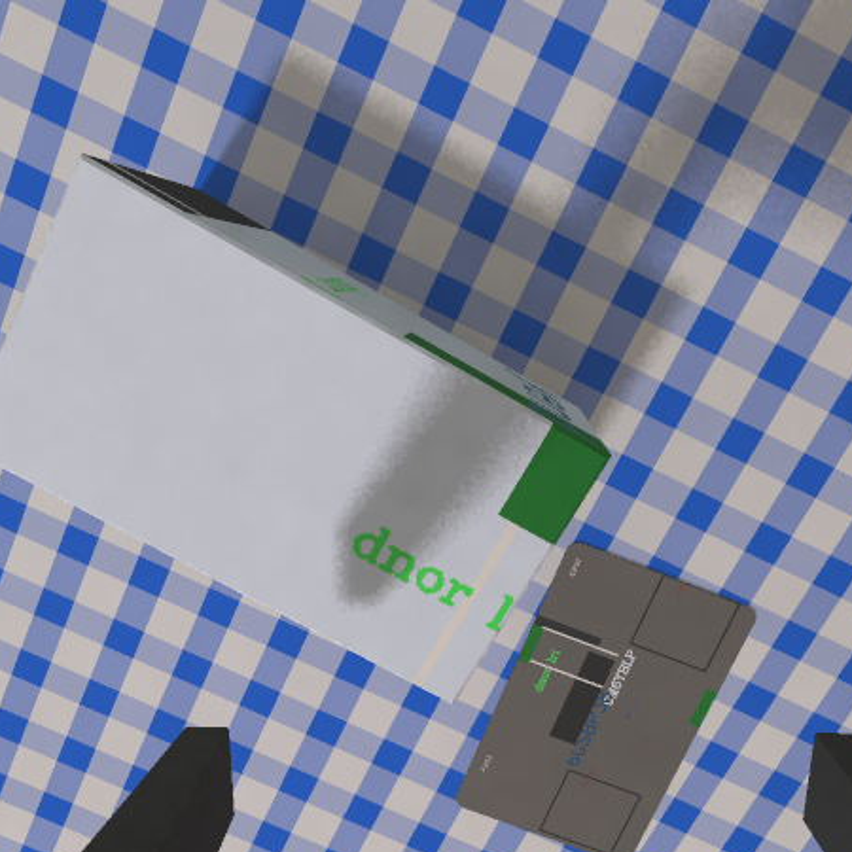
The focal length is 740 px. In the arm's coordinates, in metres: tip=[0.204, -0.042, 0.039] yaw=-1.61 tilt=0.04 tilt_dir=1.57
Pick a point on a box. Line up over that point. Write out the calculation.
Box: at (281, 426)
Going straight down, the gripper lands at: (508, 560)
Offset right in the image ≈ -0.044 m
Offset up in the image ≈ 0.045 m
Image right, in the arm's axes = (cos(yaw), sin(yaw)) = (cos(-1.61), sin(-1.61)) = (-0.039, -0.999)
Image up, in the arm's axes = (-sin(yaw), cos(yaw)) = (0.999, -0.039)
Move = offset right * image right + offset up * image up = -0.044 * (-0.039, -0.999) + 0.045 * (0.999, -0.039) = (0.047, 0.042) m
Target = tip + move = (0.204, -0.042) + (0.047, 0.042) = (0.251, 0.000) m
Distance to move = sqrt(0.047^2 + 0.042^2) = 0.063 m
Lined up before moving (within 0.02 m)? 0.063 >= 0.02, so no
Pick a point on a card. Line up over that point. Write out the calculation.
Card: at (603, 703)
Going straight down, the gripper lands at: (508, 560)
Offset right in the image ≈ 0.027 m
Offset up in the image ≈ -0.041 m
Image right, in the arm's axes = (cos(yaw), sin(yaw)) = (cos(-1.61), sin(-1.61)) = (-0.039, -0.999)
Image up, in the arm's axes = (-sin(yaw), cos(yaw)) = (0.999, -0.039)
Move = offset right * image right + offset up * image up = 0.027 * (-0.039, -0.999) + (-0.041) * (0.999, -0.039) = (-0.042, -0.025) m
Target = tip + move = (0.204, -0.042) + (-0.042, -0.025) = (0.162, -0.067) m
Distance to move = sqrt((-0.042)^2 + (-0.025)^2) = 0.049 m
Lined up before moving (within 0.02 m)? 0.049 >= 0.02, so no
